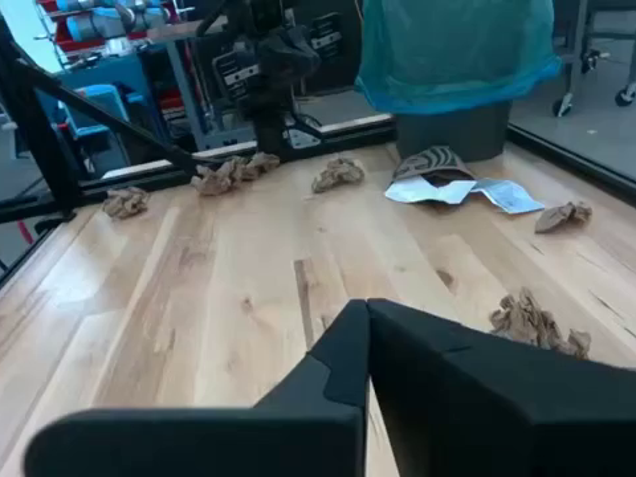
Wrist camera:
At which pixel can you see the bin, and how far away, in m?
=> [452, 129], 0.59 meters
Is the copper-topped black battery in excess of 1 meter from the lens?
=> The camera can't see the copper-topped black battery from here.
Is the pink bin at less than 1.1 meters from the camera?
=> I can't tell, because I don't see any pink bin.
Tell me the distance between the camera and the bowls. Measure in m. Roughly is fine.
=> The camera can't see the bowls from here.
